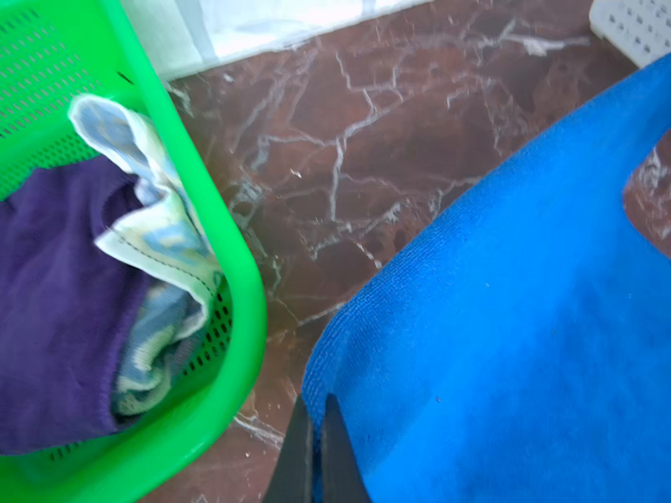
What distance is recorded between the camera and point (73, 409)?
140mm

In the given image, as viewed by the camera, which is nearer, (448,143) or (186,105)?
(448,143)

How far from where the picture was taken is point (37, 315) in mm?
162

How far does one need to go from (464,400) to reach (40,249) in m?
0.329

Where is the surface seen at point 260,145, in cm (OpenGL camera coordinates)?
(-7.6, 10.0, -28.1)

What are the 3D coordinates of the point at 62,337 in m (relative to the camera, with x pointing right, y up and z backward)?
(-0.152, -0.045, -0.149)

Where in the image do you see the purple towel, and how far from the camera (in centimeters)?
[41,305], 16.5 centimeters

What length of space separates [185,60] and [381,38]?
0.228 metres

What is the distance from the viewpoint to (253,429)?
0.209 meters

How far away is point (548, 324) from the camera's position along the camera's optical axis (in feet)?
0.699

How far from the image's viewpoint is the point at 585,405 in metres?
0.202

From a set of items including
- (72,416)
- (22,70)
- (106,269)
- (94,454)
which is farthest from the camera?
(22,70)

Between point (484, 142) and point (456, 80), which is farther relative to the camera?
point (456, 80)

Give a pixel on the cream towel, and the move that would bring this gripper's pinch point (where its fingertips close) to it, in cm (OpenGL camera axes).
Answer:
(154, 218), offset (-11.9, 7.2, -9.4)

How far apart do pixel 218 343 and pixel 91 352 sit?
0.086 metres

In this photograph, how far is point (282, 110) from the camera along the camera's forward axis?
29.3cm

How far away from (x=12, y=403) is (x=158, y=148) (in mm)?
162

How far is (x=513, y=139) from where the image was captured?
273 millimetres

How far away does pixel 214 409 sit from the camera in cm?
12.6
